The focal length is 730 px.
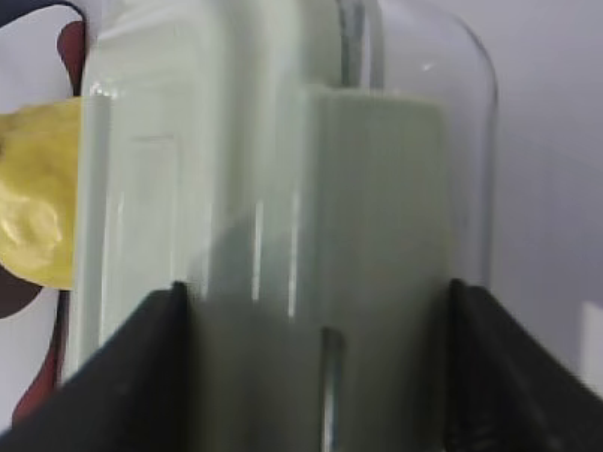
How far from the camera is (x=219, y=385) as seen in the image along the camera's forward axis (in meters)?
0.11

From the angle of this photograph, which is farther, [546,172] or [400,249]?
[546,172]

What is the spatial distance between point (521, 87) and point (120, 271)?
0.297ft

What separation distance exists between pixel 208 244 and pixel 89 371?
3.0 cm

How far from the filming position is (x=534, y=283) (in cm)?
14.6

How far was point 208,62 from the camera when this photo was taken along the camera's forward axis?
0.383 ft

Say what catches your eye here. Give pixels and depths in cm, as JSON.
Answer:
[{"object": "sage-green lidded lunch box", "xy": [274, 220], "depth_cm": 10.6}]

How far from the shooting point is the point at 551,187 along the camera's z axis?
0.14 meters

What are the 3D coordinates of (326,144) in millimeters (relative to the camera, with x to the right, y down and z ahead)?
(4, -11, 101)

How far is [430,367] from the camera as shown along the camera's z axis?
111 mm

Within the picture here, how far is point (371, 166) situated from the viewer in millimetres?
103

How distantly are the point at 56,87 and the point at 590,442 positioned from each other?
1.024 feet

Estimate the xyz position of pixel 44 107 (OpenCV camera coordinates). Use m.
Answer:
(-0.092, -0.043, 0.263)

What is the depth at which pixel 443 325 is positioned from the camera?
0.357 feet

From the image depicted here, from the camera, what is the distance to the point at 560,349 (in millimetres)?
142

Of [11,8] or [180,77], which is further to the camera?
[11,8]

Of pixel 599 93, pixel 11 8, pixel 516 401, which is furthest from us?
pixel 11 8
